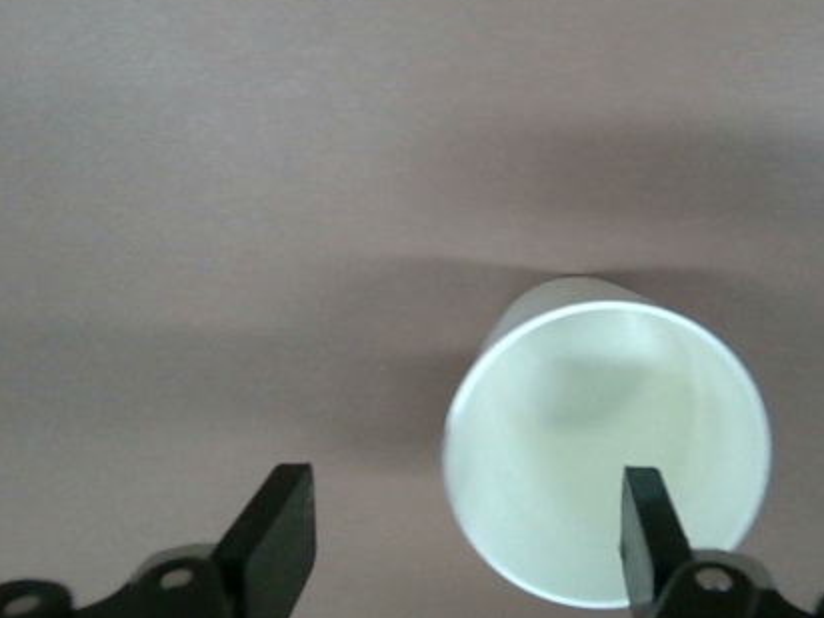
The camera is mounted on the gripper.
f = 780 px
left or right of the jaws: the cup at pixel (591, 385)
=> right
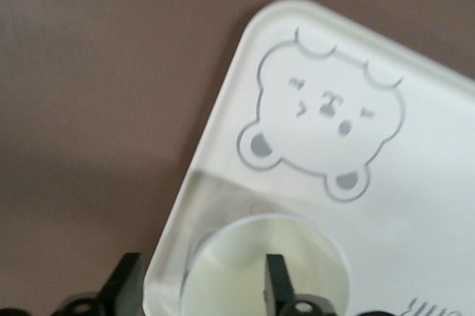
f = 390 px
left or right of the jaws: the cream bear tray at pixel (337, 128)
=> right
